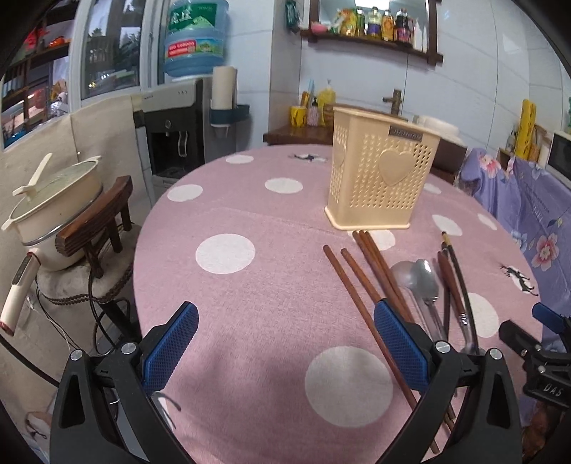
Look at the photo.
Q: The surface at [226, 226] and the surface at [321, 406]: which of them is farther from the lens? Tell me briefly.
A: The surface at [226, 226] lies farther out.
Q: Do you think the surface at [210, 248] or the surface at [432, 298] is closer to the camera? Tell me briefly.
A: Looks like the surface at [432, 298].
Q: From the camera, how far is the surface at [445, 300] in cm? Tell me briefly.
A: 19.0 centimeters or so.
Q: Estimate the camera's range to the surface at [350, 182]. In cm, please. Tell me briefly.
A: 24.9 centimeters or so.
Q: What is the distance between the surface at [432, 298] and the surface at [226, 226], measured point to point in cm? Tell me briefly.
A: roughly 26.7 centimeters
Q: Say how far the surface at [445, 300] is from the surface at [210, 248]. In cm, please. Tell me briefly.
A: Estimated: 27.9 centimeters.
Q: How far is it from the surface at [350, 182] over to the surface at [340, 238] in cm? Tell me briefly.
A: It's about 7.2 centimeters.
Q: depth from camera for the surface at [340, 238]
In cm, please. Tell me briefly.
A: I'd estimate 27.4 centimeters.
